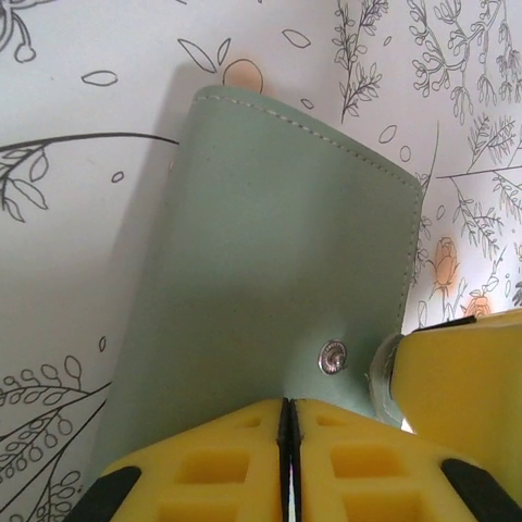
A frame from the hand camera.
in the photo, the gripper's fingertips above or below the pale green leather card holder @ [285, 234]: Below.
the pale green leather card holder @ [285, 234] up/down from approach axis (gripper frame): 4 cm up.
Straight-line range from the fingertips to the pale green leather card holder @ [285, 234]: 4 cm.
